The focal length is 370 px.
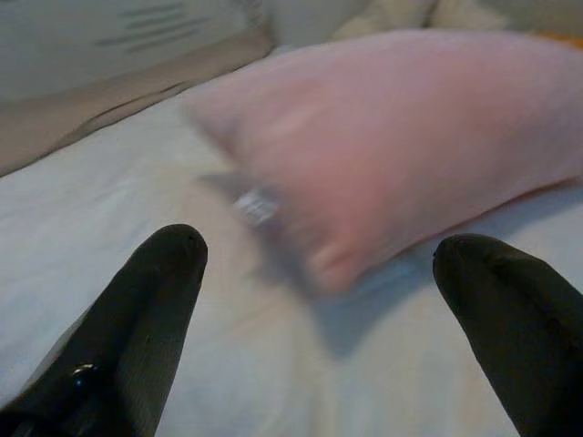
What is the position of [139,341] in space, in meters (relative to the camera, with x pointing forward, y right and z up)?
(0.064, -0.026, -0.021)

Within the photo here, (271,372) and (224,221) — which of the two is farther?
(224,221)

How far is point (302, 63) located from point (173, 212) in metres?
0.201

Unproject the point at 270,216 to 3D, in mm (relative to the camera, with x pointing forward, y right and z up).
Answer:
(245, -13, 1)

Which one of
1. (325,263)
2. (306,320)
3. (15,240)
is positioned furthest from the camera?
(15,240)

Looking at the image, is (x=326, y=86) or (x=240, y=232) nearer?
(x=326, y=86)

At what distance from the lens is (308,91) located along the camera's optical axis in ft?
0.918

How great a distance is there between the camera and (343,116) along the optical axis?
10.08 inches

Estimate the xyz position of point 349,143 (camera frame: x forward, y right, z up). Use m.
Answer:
(0.243, 0.039, 0.048)

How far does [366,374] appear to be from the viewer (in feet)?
0.811

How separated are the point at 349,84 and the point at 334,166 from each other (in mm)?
82

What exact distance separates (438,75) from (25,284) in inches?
14.94

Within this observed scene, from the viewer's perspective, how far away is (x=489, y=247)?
87 mm

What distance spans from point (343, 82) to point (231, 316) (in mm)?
196

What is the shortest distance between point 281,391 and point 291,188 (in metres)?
0.133

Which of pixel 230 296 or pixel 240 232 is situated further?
pixel 240 232

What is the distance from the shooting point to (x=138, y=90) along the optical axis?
773 mm

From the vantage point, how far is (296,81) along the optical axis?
0.293 meters

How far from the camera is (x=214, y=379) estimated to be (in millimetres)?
254

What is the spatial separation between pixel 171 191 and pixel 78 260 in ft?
0.428

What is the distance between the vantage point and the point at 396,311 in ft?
0.909

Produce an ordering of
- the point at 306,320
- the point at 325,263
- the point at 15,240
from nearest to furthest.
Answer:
the point at 325,263 < the point at 306,320 < the point at 15,240

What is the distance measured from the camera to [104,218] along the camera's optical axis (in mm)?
391
